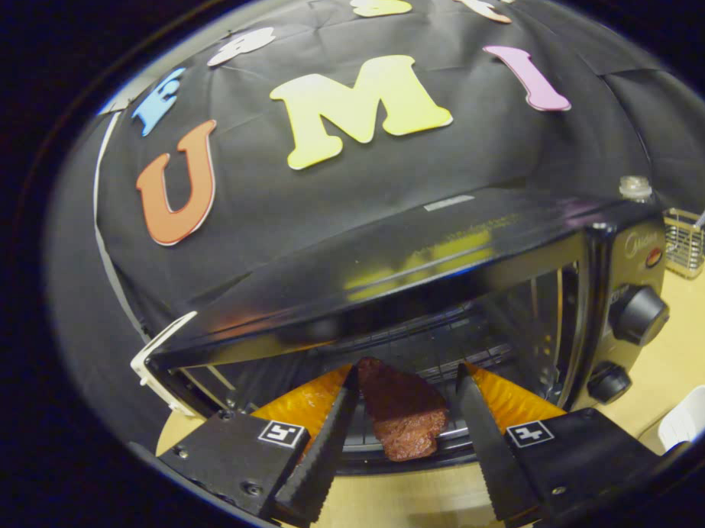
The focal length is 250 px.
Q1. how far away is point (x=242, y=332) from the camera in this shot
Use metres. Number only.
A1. 0.106

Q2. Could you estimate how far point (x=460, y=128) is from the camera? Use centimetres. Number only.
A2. 40.5

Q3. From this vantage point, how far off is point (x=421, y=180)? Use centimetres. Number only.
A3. 44.9

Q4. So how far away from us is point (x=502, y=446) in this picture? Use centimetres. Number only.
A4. 4.9

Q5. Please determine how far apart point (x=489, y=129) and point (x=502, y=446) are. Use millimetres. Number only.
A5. 585

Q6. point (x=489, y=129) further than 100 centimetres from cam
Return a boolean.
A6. False

